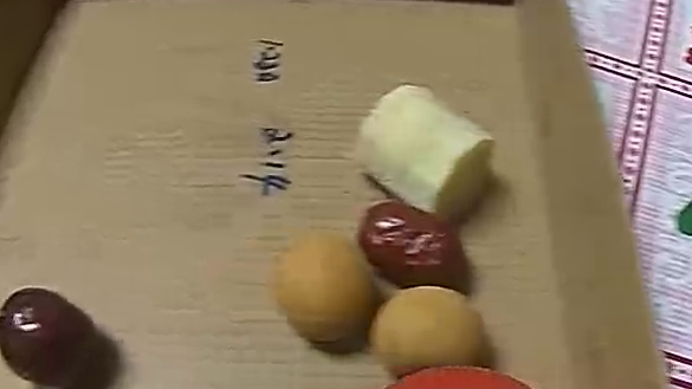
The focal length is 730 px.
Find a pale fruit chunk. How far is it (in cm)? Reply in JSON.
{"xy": [421, 151], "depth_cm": 20.6}
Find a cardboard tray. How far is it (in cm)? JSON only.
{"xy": [99, 151], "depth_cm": 22.2}
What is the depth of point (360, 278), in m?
0.187
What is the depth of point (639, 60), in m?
0.282
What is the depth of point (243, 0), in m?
0.269
